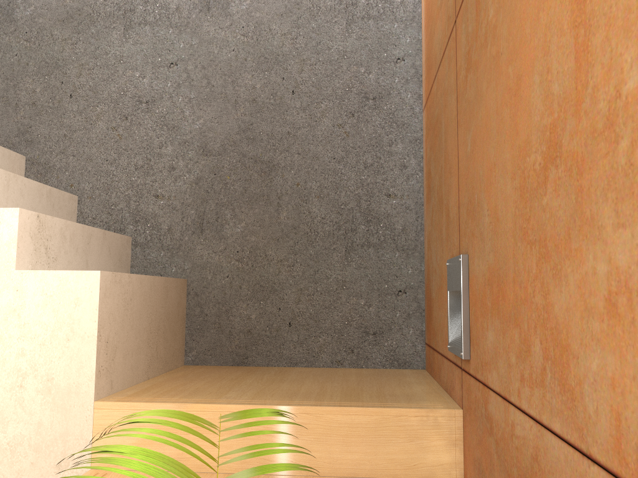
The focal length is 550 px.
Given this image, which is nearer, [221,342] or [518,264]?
[518,264]

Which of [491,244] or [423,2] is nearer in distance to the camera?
[491,244]

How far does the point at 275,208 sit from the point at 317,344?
1.96 feet

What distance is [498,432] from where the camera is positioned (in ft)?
3.58

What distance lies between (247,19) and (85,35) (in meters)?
0.74

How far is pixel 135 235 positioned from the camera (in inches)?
93.9

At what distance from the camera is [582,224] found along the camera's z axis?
0.68 meters

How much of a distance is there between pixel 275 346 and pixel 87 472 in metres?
0.94

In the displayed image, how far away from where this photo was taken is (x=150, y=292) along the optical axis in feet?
6.35

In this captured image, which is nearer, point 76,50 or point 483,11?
point 483,11

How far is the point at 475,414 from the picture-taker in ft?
4.26

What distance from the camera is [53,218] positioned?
1774 millimetres

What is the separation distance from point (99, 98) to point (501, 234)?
203 cm

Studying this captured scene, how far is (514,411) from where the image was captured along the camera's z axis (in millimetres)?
979

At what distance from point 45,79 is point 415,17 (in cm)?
167

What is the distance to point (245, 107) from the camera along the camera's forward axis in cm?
241

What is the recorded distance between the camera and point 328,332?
2.29 m

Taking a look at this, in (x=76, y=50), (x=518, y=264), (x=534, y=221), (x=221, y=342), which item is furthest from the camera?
(x=76, y=50)

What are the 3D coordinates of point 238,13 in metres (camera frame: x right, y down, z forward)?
(-0.36, -1.00, 2.46)

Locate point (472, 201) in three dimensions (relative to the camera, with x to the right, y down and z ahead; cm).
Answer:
(37, -9, 134)

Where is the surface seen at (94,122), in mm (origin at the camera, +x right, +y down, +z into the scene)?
(-997, -518, 2452)

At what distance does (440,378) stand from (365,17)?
156 centimetres

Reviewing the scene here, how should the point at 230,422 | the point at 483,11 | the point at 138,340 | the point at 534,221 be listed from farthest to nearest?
the point at 138,340 → the point at 230,422 → the point at 483,11 → the point at 534,221
